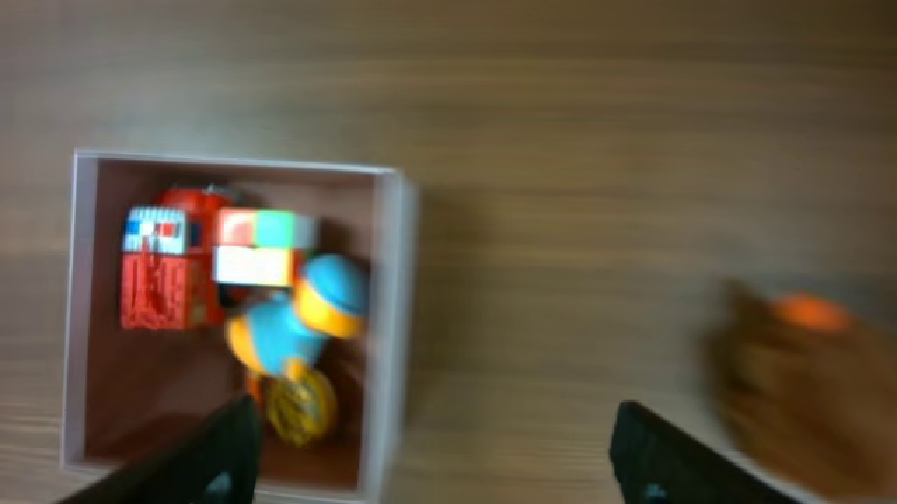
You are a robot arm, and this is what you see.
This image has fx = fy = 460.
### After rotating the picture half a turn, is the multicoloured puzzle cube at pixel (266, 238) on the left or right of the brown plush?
Right.

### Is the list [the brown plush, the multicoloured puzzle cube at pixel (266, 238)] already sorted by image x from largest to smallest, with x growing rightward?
Yes.

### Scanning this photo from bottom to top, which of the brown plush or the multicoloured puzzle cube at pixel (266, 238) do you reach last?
The multicoloured puzzle cube.

